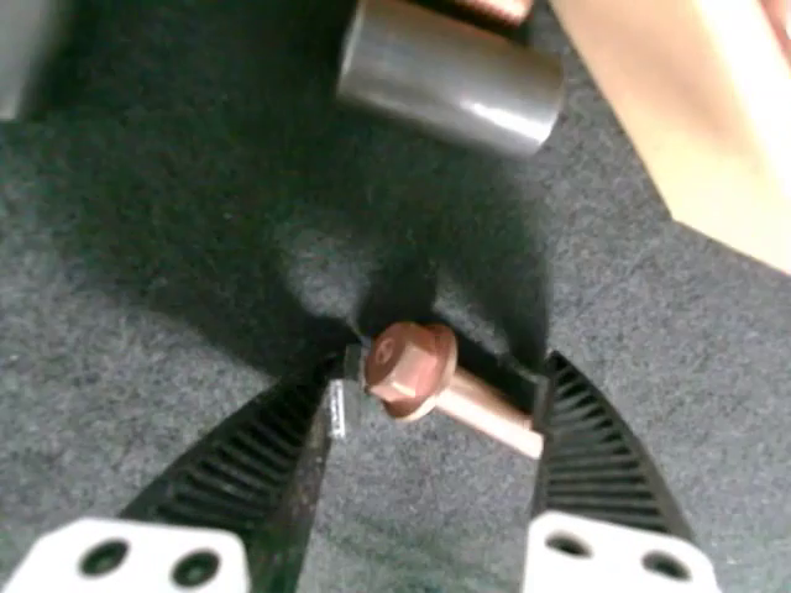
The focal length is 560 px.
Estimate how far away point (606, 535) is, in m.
0.076
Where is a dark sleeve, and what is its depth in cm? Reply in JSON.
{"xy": [448, 77], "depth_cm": 8.5}
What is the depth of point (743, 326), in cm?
11.6
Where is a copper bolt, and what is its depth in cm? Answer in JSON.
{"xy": [427, 377], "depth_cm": 10.1}
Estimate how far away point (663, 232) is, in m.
0.108
